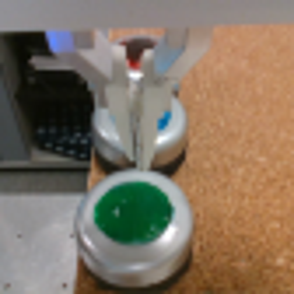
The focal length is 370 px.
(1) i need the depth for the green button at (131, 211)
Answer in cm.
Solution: around 20.7 centimetres
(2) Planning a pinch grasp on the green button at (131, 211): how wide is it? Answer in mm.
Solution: around 41 millimetres
